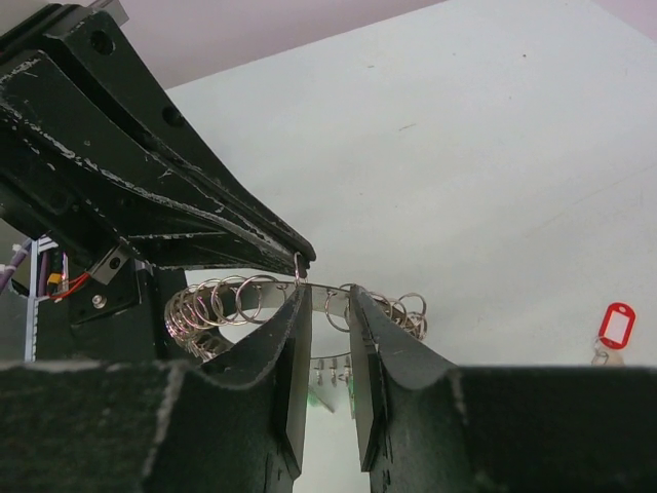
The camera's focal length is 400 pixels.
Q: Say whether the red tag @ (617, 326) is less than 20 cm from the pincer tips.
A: no
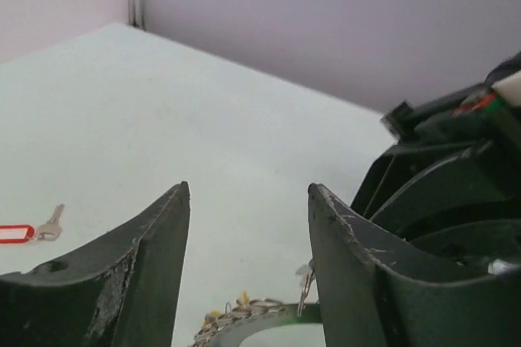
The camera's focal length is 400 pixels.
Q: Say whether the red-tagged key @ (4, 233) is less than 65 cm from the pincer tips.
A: yes
